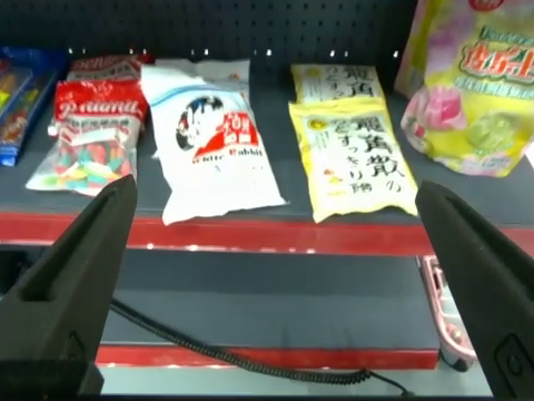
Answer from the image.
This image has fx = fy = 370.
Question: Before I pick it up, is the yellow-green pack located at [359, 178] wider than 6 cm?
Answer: yes

